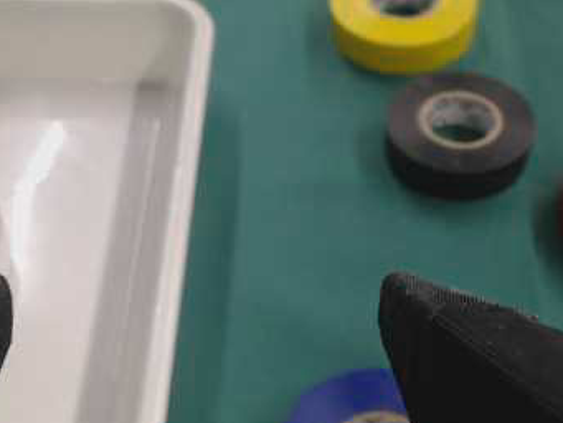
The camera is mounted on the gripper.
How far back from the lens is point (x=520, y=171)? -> 49 cm or so.
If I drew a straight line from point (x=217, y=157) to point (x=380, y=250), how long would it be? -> Roughly 9 cm.
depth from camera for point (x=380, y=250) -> 47 cm.
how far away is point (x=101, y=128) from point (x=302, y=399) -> 19 cm or so.
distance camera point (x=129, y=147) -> Estimated at 51 cm.
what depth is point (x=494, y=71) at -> It's 55 cm away.
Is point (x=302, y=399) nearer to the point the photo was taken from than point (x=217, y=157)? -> Yep.
